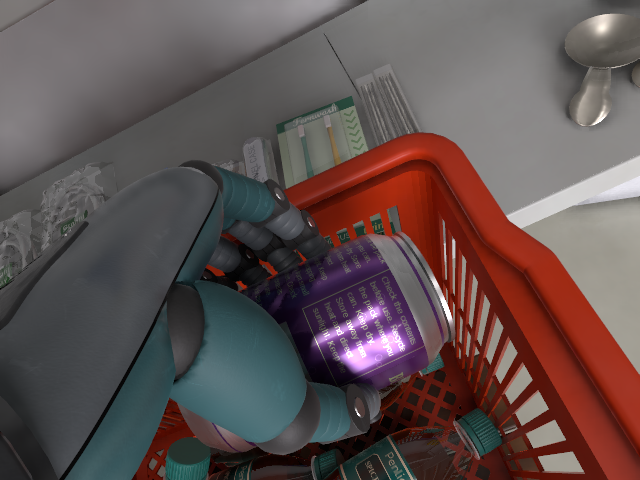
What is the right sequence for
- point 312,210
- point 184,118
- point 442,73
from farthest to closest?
point 184,118, point 442,73, point 312,210

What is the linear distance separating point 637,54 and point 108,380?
65.1 cm

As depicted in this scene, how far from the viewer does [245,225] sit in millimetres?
197

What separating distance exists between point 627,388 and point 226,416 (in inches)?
6.10

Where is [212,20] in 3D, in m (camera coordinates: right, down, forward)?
(-0.185, -0.378, 0.739)

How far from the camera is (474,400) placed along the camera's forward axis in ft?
1.321

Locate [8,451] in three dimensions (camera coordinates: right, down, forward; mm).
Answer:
(-41, 28, 56)

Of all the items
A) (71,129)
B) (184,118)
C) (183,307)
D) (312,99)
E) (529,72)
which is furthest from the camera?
(71,129)

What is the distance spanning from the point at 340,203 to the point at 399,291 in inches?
4.17

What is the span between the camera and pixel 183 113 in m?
0.766

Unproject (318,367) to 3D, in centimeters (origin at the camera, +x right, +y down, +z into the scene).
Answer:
(-0.1, 4.9, 16.5)

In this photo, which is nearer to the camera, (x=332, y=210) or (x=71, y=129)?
(x=332, y=210)

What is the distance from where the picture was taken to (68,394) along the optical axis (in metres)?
0.068

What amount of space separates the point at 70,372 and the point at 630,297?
0.926 metres

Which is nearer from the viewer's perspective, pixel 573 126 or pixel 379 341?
pixel 379 341

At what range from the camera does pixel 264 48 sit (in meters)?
0.810

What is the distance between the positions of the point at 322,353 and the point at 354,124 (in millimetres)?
487

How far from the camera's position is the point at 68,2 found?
653 mm

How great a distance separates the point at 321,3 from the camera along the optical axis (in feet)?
2.539

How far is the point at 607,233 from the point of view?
2.734 ft

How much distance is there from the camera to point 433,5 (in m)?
0.684

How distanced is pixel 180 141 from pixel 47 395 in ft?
2.366

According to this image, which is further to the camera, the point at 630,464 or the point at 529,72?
the point at 529,72
